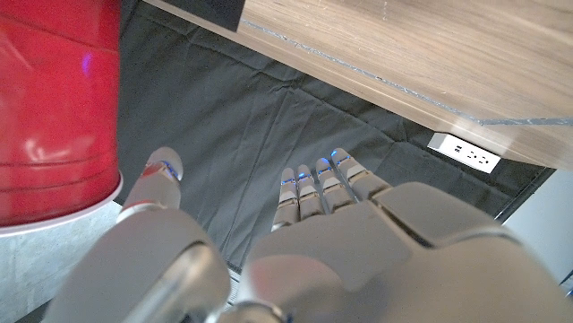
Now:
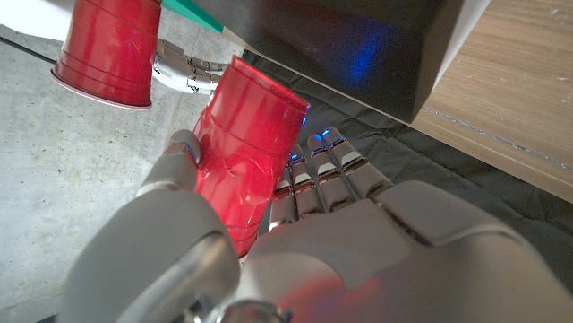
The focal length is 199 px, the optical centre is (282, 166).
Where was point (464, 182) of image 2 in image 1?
[356, 121]
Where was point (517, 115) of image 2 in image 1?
[365, 42]
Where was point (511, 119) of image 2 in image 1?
[364, 48]
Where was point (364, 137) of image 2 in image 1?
[274, 91]
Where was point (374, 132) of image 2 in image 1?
[282, 85]
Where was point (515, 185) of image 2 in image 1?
[388, 117]
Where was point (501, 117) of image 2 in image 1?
[358, 47]
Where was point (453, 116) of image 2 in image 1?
[331, 54]
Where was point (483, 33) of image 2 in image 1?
out of view
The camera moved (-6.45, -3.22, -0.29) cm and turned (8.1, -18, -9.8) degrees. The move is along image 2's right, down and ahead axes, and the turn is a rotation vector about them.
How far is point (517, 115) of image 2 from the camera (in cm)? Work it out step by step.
Same point in image 1: (365, 42)
Lens distortion: small, but non-square pixels can throw off triangulation
Depth by eye ≈ 23.0 cm
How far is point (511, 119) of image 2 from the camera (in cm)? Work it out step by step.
Same point in image 1: (364, 48)
Lens distortion: small, but non-square pixels can throw off triangulation
Depth by eye ≈ 24.6 cm
